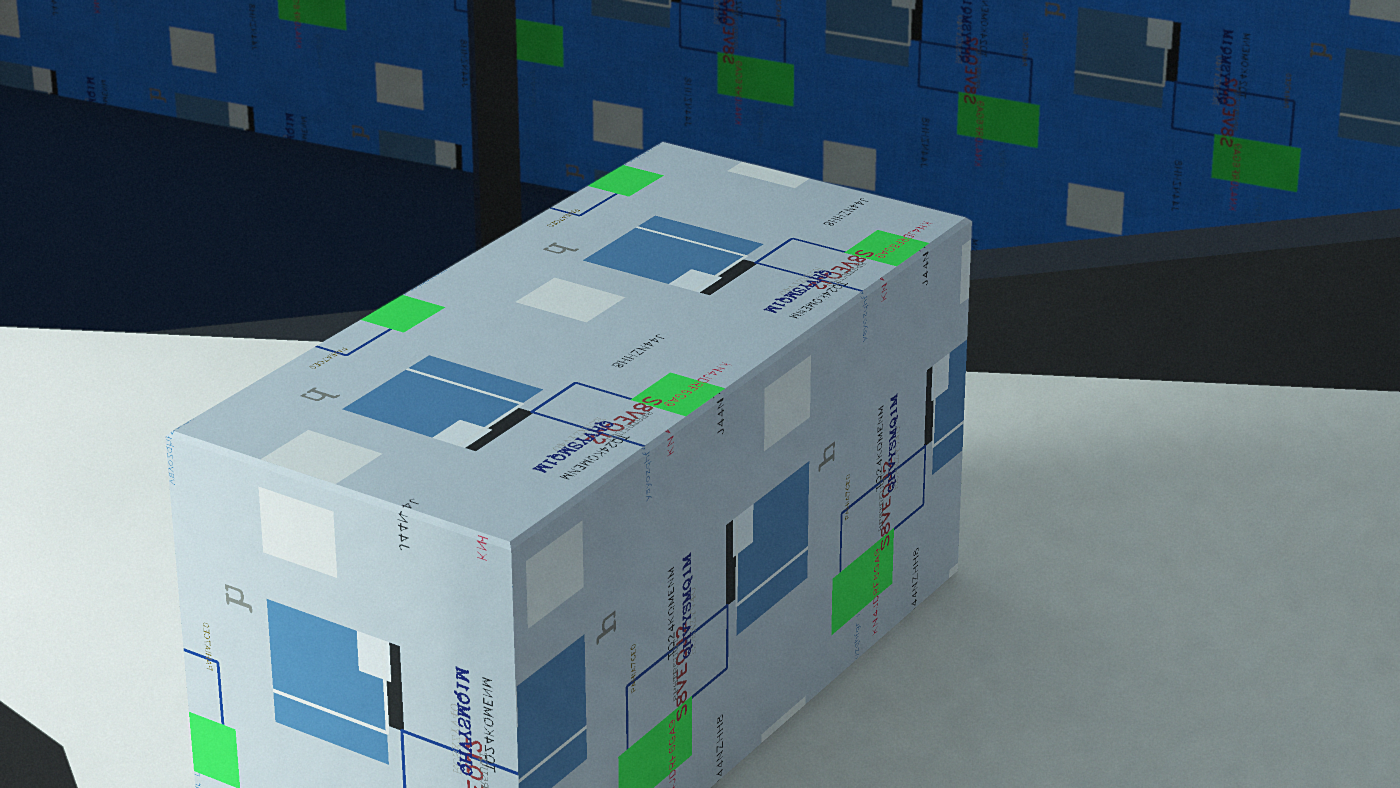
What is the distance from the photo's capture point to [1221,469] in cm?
61.2

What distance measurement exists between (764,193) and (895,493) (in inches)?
2.21

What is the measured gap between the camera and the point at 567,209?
54.8 centimetres

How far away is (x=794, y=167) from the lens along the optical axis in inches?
143.71

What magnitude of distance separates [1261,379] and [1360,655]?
1.501 ft

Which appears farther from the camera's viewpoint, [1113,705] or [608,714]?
[1113,705]

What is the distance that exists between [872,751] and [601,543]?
0.081 m

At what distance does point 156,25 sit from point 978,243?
1.073 meters

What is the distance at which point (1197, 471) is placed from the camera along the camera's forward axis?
61.1 centimetres

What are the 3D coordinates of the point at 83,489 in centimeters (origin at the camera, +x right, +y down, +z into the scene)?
(-11.5, 1.8, 60.5)

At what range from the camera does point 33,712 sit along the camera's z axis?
537 millimetres

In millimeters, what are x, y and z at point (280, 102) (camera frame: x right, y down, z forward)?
(-507, -353, 3919)

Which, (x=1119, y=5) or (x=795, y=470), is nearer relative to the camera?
(x=795, y=470)

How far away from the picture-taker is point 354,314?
3.094 feet

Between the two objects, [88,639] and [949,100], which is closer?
[88,639]

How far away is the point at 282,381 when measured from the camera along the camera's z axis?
1.609 feet

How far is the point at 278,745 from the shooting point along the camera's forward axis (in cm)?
48.9
